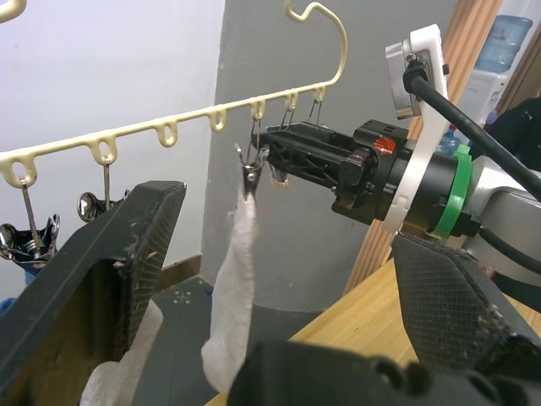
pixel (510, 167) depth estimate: 141 millimeters
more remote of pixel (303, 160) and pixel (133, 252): pixel (303, 160)
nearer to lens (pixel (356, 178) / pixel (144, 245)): pixel (144, 245)
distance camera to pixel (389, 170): 182 millimeters
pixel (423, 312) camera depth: 84 millimeters
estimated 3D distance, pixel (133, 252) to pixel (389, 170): 152 millimeters
